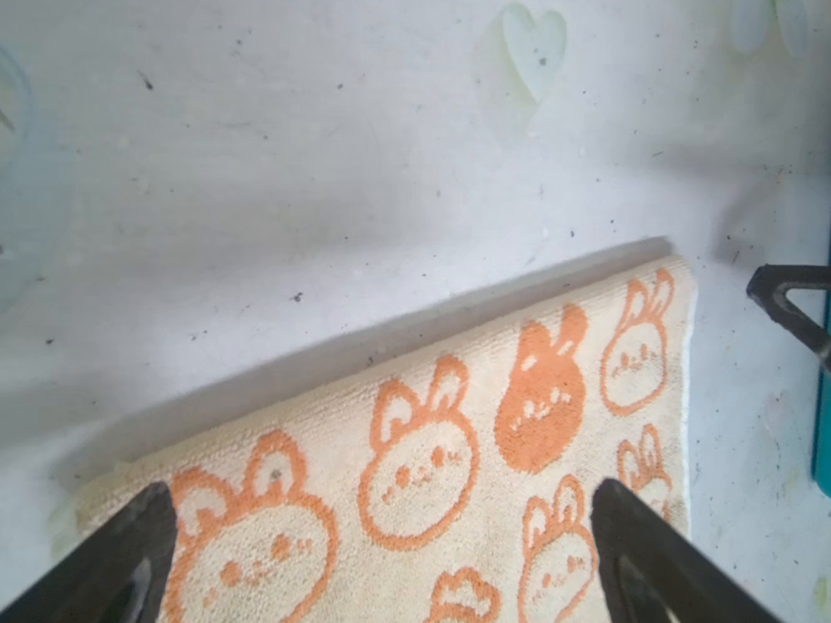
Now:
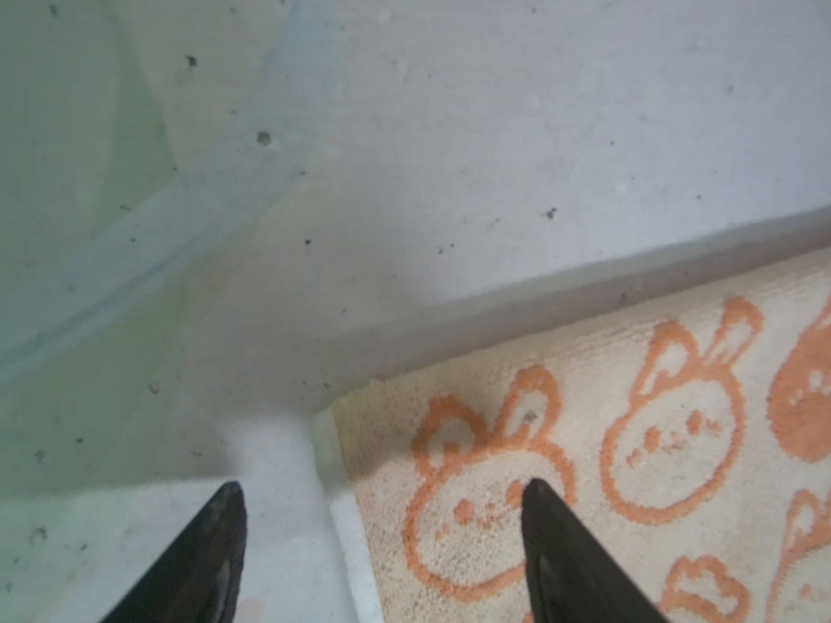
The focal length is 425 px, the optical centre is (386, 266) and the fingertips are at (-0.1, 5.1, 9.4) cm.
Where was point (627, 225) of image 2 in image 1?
[366, 301]
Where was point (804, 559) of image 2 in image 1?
[543, 553]
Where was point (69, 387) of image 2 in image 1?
out of view
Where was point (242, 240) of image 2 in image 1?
out of view
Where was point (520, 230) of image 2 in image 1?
[271, 313]
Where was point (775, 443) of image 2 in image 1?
[504, 463]
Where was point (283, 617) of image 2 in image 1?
out of view
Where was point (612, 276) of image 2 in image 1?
[358, 343]
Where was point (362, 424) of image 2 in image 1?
[109, 506]
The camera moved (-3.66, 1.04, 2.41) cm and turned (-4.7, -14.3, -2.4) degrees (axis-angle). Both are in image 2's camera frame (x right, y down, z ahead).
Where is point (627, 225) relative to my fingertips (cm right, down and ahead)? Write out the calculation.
Same point in image 1: (366, 301)
Lens distortion: small
With the camera's turn undone = (366, 301) rotated by (4.7, 14.3, 2.4) degrees = (472, 268)
Parallax in x = 472 - 627 = -155 px
Pixels from centre = 472 - 386 = 86 px
Depth = (focal length · move right - pixels from centre · move ahead) / parallax = (425 · (-3.66) - 86 · 2.41) / (-155) = (-1555.5 - 207.26) / (-155) = -1762.76 / (-155) = 11.4 cm
Right of the camera = (x - centre x) · depth / focal length = (627 - 386) · 11.4 / 425 = 6.5 cm
Down from the camera = (y - centre y) · depth / focal length = (225 - 266) · 11.4 / 425 = -1.1 cm
Offset = (right, down, depth) - fingertips = (6.5, -1.1, 11.4) - (-0.1, 5.1, 9.4) = (6.6, -6.2, 2.0) cm
Would closing now pinch that exact spot? no
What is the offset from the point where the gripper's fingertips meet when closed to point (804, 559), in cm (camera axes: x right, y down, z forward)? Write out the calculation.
Same point in image 1: (543, 553)
Lens distortion: small
With the camera's turn undone = (543, 553) rotated by (4.7, 14.3, 2.4) degrees = (652, 546)
Parallax in x = 652 - 804 = -152 px
Pixels from centre = 652 - 386 = 266 px
Depth = (focal length · move right - pixels from centre · move ahead) / parallax = (425 · (-3.66) - 266 · 2.41) / (-152) = (-1555.5 - 641.06) / (-152) = -2196.56 / (-152) = 14.5 cm
Right of the camera ≈ 14.3 cm
Down from the camera ≈ 9.4 cm
Offset = (right, down, depth) - fingertips = (14.3, 9.4, 14.5) - (-0.1, 5.1, 9.4) = (14.4, 4.3, 5.1) cm
Would closing now pinch that exact spot? no
